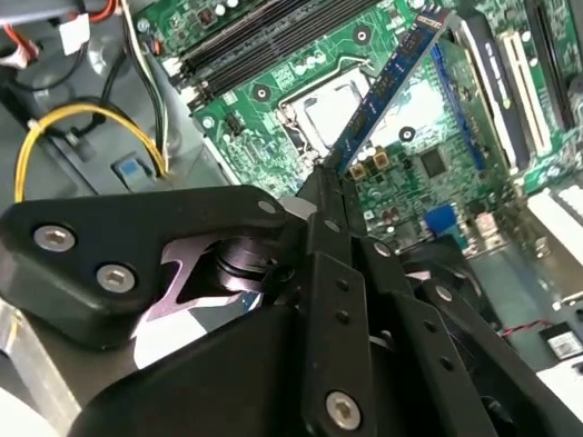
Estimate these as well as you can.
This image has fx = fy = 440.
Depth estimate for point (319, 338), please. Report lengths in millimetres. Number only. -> 76
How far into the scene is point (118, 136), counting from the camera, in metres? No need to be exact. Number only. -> 0.33
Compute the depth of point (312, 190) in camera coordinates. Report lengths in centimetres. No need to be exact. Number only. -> 16
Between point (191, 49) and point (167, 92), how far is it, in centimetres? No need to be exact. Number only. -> 4
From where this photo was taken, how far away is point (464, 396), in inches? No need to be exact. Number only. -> 3
